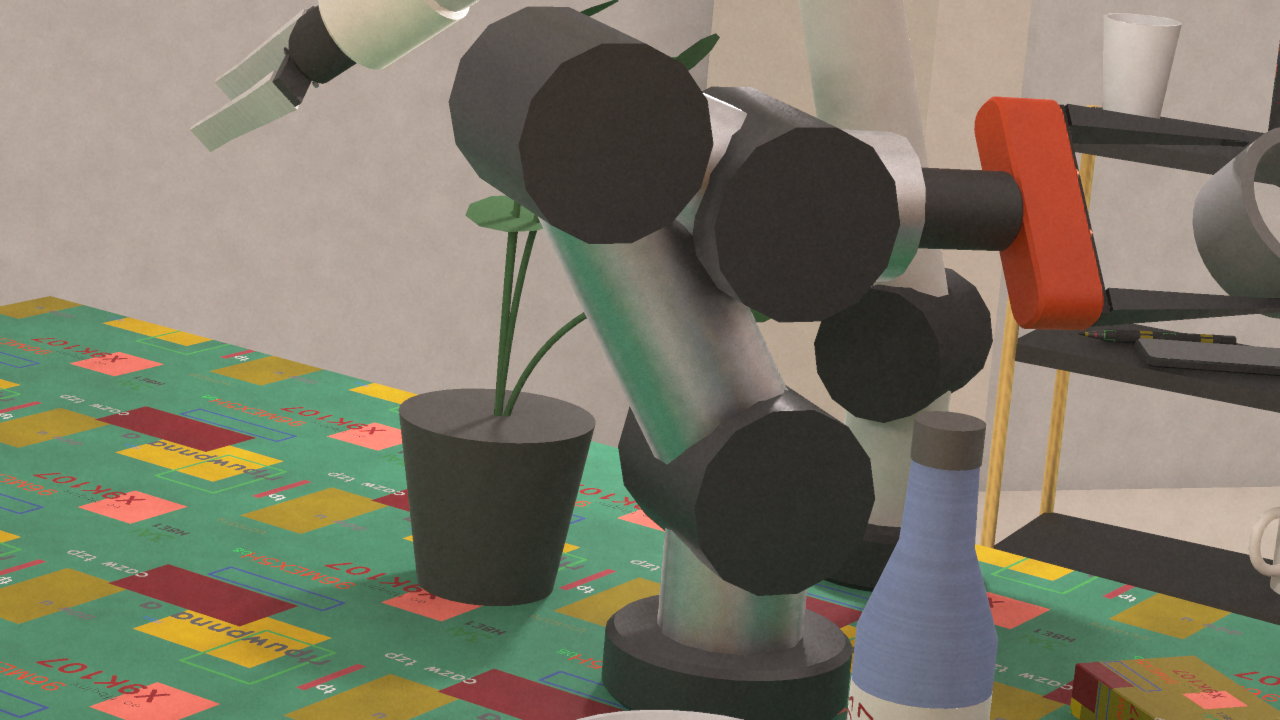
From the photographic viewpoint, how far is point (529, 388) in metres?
4.732

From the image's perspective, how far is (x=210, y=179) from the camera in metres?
4.501

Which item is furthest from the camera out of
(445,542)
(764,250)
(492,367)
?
(492,367)

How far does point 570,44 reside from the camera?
149.4 cm

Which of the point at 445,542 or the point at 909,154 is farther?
the point at 445,542

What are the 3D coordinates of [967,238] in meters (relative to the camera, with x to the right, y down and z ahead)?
(0.165, -0.061, 1.609)

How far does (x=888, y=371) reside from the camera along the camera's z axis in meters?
1.809

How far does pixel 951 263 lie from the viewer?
14.933ft

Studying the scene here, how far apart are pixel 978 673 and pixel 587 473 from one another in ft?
2.344

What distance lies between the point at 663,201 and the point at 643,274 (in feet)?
0.143

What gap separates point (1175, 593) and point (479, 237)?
2.094 m

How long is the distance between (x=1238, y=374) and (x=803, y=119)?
1.231 meters

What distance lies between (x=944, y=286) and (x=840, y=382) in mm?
82

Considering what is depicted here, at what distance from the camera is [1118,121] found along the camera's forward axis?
5.501ft

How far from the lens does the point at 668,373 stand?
1.561m

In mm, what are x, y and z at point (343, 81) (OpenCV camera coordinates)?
(-420, -395, 4522)

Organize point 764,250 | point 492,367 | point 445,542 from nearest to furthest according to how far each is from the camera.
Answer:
point 764,250 < point 445,542 < point 492,367

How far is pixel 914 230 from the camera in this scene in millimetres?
1573

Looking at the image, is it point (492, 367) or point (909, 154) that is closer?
point (909, 154)

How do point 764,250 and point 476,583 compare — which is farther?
point 476,583

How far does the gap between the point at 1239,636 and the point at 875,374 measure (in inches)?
10.03

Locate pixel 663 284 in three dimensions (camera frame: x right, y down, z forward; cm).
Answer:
(1.1, -3.6, 154.1)

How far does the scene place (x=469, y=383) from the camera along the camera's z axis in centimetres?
470.1
